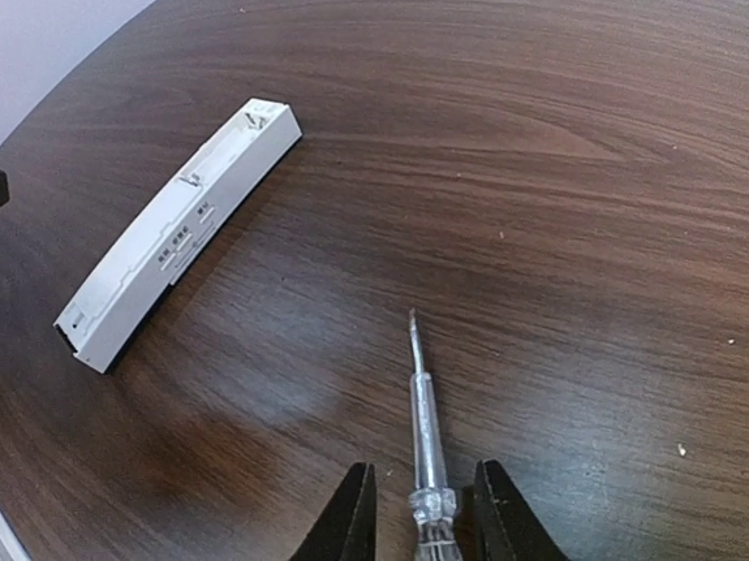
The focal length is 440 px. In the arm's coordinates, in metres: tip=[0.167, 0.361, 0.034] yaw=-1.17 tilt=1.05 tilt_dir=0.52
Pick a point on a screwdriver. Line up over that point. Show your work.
Screwdriver: at (433, 501)
Going straight down, the gripper lands at: (441, 489)
Gap right in the image: about -0.003 m
Gap up in the image: about -0.004 m
Image right, in the arm's axes = (cos(yaw), sin(yaw)) = (cos(-1.17), sin(-1.17)) = (0.390, -0.921)
Image up, in the arm's axes = (-sin(yaw), cos(yaw)) = (0.921, 0.390)
Move = gap right * image right + gap up * image up = -0.003 * (0.390, -0.921) + (-0.004) * (0.921, 0.390) = (-0.005, 0.001) m
Goal = tip + move = (0.167, 0.361) + (-0.005, 0.001) = (0.162, 0.362) m
Distance to move = sqrt((-0.005)^2 + 0.001^2) = 0.005 m
Lined up to begin with (within 0.02 m)? 0.005 < 0.02, so yes
